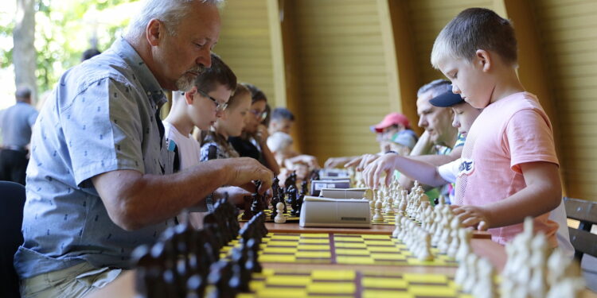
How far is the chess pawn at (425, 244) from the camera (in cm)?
169.7
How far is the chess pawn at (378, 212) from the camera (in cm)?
262.1
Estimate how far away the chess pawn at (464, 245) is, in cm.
156.7
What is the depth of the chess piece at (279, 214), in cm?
257.4
